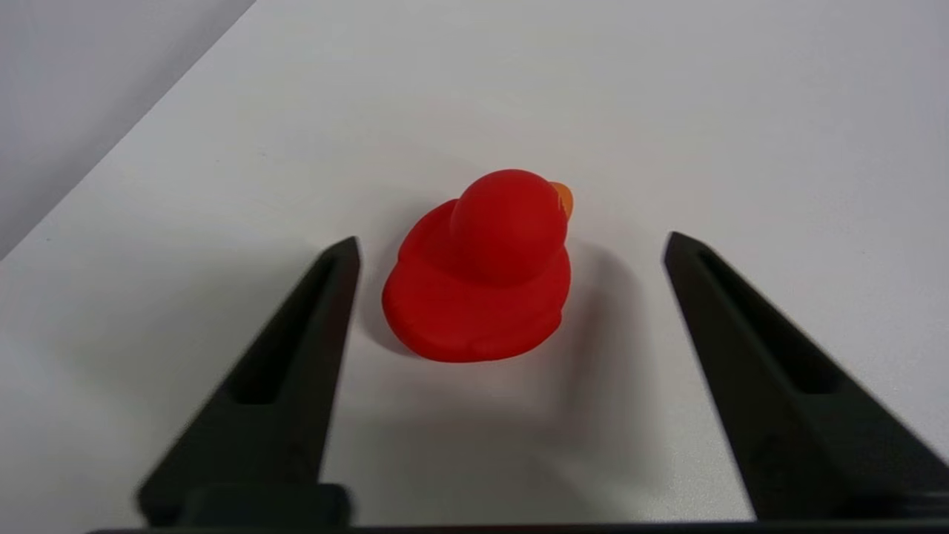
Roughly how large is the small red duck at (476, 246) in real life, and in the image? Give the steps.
Real size: about 4.4 cm
Opposite edges: (473, 361), (479, 179)
Size in the image = sqrt((479 - 473)^2 + (361 - 179)^2) = 182 px
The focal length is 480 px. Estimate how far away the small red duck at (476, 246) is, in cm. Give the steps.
Depth = focal length * real size / size in the image = 480 * 4.4 / 182 = 11.6 cm
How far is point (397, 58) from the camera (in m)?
0.18
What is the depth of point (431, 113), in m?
0.17
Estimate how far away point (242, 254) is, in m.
0.15
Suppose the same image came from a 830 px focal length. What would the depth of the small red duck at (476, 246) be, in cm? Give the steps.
Depth = focal length * real size / size in the image = 830 * 4.4 / 182 = 20.1 cm
